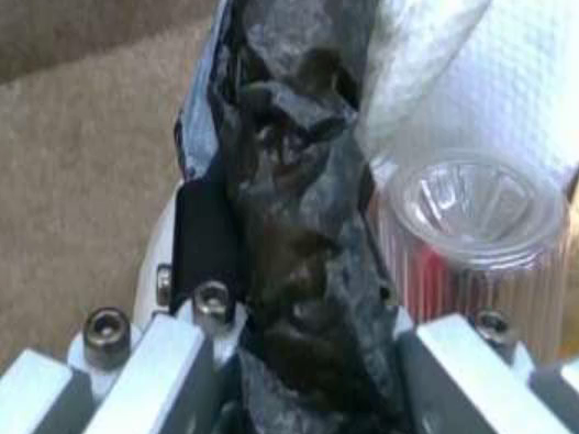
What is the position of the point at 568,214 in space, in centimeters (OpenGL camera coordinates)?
(8.3, 0.1, -17.6)

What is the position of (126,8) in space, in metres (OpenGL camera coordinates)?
(-0.157, 0.151, -0.492)

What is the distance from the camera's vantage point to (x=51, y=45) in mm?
451

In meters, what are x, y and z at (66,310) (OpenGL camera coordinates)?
(-0.168, -0.053, -0.387)

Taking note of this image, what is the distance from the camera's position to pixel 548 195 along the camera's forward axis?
0.585 feet

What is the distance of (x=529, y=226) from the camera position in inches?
6.81

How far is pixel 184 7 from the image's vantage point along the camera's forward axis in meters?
0.514

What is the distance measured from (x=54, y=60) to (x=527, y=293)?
0.412 m

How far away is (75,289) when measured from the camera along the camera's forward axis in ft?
1.291

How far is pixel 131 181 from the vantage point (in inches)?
17.21

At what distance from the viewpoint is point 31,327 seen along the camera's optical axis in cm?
37.4

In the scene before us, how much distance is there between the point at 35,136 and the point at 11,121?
2.3cm

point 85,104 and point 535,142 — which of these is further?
point 85,104

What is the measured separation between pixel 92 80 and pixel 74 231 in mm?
111

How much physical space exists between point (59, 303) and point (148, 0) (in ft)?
0.791

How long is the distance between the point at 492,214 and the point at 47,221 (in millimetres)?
339

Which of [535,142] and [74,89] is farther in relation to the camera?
[74,89]

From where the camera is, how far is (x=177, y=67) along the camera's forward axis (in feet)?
1.609

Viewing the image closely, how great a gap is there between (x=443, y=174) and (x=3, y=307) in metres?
0.326

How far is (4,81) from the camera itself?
1.398ft
